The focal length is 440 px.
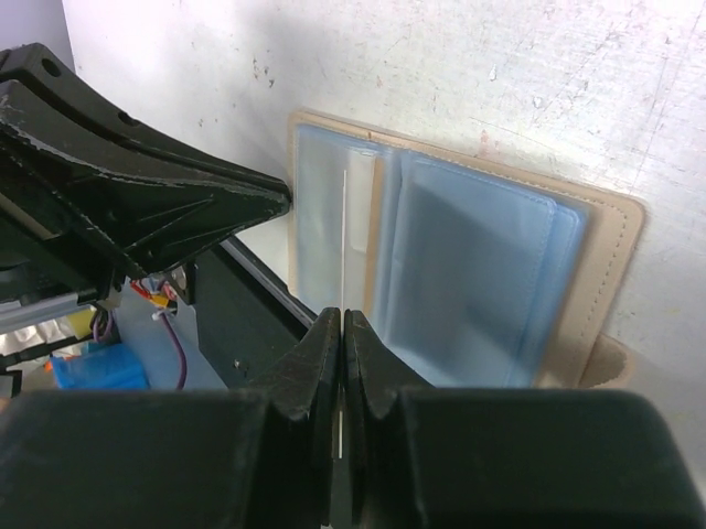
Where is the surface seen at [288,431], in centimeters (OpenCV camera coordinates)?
(-0.6, 1.7, 4.3)

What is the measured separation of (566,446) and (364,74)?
170mm

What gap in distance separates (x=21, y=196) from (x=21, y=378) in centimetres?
78.3

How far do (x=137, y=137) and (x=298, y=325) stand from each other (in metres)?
0.15

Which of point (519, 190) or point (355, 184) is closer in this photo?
point (519, 190)

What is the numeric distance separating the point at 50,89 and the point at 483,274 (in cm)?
17.9

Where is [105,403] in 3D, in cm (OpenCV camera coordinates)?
(-1.9, 1.1, 3.2)

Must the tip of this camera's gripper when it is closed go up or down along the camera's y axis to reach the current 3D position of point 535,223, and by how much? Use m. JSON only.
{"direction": "up", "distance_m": 0.031}

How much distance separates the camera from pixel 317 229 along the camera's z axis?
226 mm

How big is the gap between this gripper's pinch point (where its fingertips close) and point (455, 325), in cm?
5.1

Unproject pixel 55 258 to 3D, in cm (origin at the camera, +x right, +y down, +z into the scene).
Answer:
(-12.6, -0.2, 18.3)

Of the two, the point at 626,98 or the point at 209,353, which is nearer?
the point at 626,98

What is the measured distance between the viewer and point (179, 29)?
0.956 ft

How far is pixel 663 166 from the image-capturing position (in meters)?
0.11

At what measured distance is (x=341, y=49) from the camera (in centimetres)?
18.1

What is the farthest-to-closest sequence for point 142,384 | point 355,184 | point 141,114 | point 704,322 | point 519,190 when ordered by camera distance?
point 142,384 > point 141,114 > point 355,184 > point 519,190 > point 704,322

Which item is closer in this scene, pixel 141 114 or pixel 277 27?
pixel 277 27

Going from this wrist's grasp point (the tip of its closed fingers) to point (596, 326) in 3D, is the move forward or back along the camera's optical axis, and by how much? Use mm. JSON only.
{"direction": "back", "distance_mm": 19}

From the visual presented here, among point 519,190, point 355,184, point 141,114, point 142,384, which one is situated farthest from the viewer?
point 142,384

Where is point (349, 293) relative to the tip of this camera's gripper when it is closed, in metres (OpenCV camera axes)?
(0.002, -0.003, 0.069)

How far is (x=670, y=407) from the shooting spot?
0.12 m

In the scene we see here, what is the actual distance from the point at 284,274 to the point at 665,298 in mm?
201

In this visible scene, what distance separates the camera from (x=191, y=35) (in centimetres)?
28.0

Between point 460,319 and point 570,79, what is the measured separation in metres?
0.09

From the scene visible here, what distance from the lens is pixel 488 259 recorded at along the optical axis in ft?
0.50

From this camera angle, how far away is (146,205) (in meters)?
0.20

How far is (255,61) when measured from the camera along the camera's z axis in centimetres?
23.1
